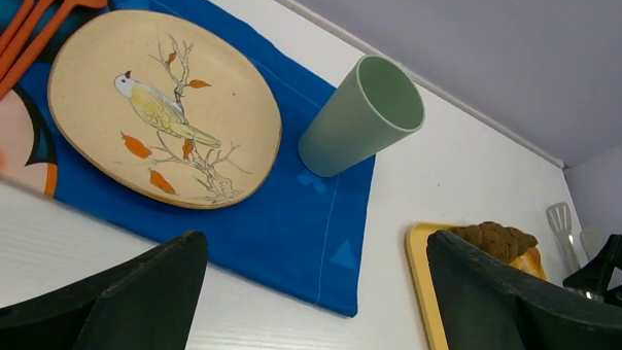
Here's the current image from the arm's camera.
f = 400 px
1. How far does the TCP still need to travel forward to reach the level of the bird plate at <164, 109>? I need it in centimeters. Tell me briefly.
Around 20.5 cm to go.
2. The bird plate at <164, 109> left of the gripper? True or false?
true
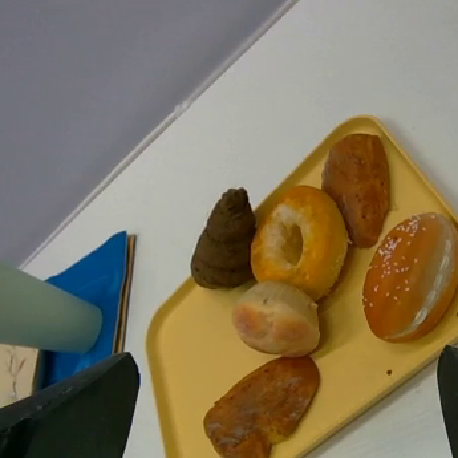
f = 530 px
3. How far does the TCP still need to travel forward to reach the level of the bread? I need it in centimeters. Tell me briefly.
Around 13.2 cm to go.
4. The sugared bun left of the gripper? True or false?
false
